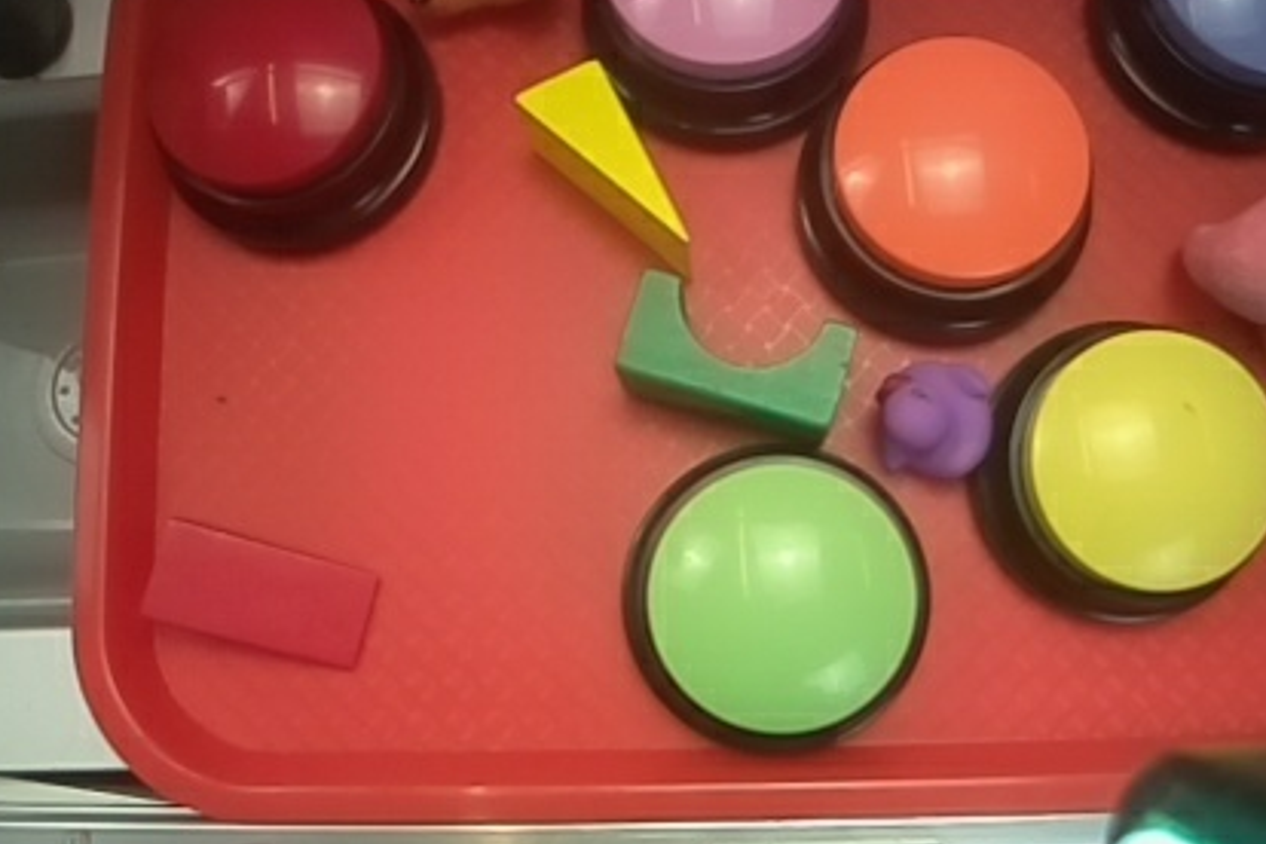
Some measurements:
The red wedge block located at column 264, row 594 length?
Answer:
0.062 m.
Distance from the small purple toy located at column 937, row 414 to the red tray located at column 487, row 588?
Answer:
0.137 m.
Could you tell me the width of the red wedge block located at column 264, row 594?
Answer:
0.031 m.
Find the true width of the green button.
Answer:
0.080 m.
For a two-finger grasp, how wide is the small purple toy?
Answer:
0.031 m.
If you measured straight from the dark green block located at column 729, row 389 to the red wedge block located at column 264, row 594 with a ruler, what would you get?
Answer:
0.145 m.
